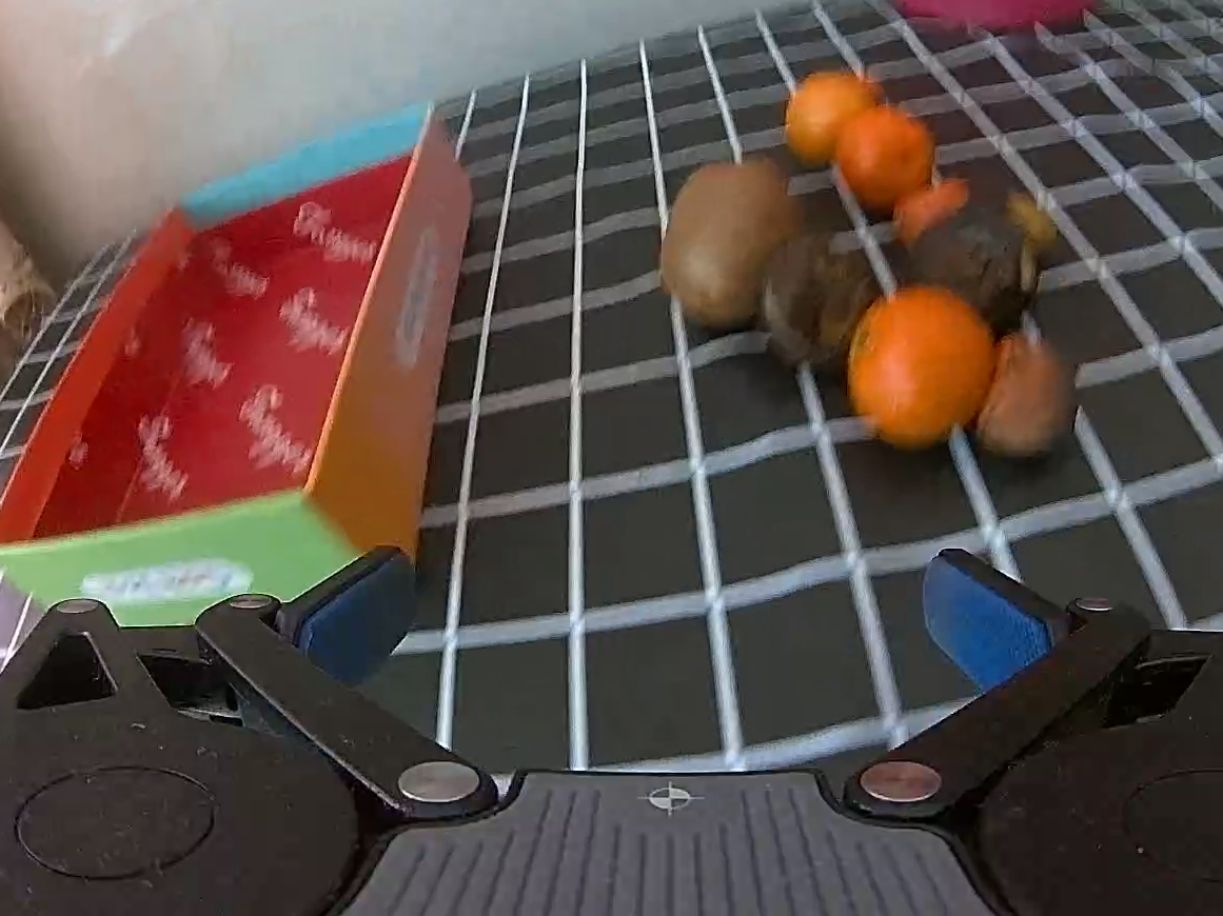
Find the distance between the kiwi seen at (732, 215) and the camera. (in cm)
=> 25.5 centimetres.
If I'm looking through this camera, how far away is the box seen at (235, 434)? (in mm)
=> 300 millimetres.
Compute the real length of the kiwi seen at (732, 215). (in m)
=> 0.060 metres.
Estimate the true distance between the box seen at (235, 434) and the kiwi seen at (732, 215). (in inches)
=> 8.9 inches.
